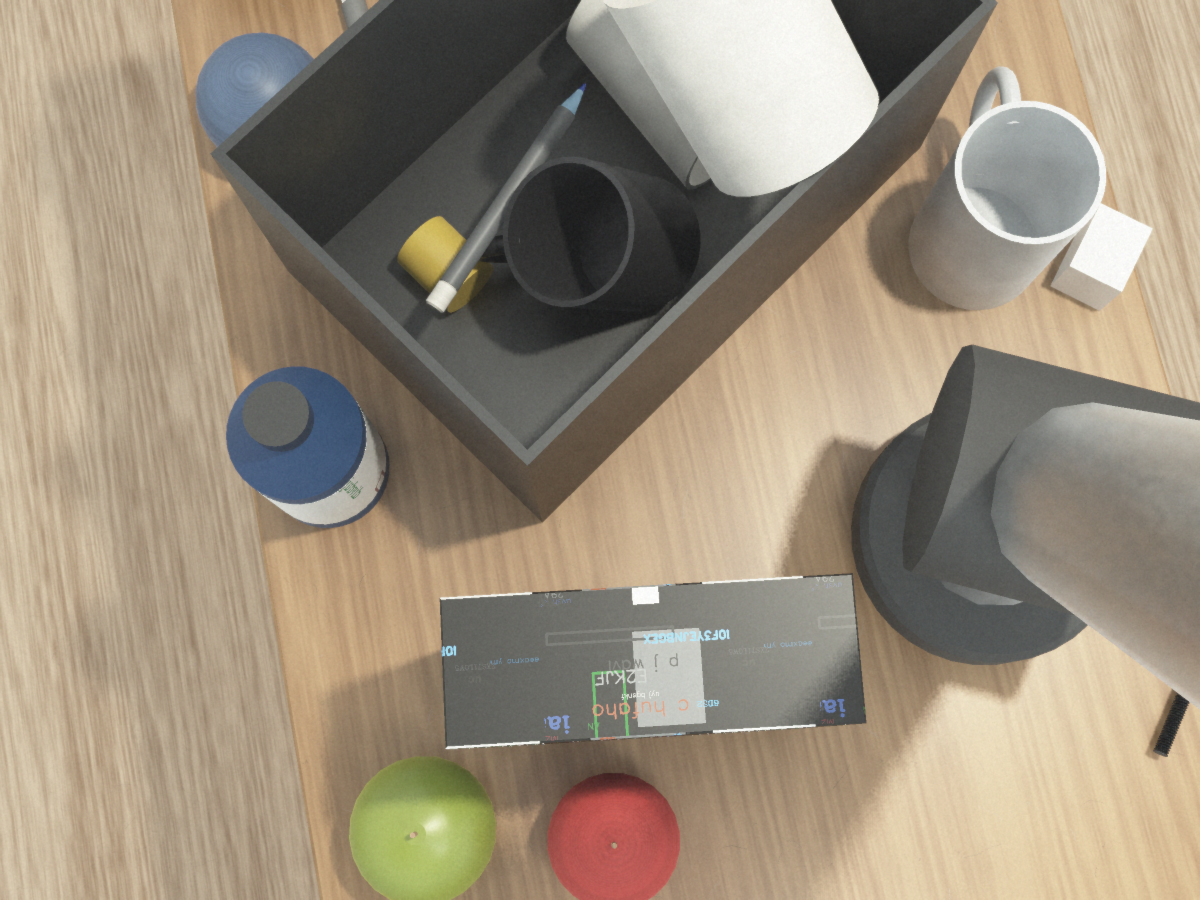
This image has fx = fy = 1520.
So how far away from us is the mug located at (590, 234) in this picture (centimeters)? approx. 82.4 centimeters
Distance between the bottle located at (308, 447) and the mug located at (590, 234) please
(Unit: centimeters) approx. 21.2 centimeters
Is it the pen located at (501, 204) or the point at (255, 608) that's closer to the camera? the pen located at (501, 204)
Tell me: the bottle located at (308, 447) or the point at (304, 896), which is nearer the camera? the bottle located at (308, 447)
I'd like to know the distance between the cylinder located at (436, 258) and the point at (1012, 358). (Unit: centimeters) approx. 31.2 centimeters
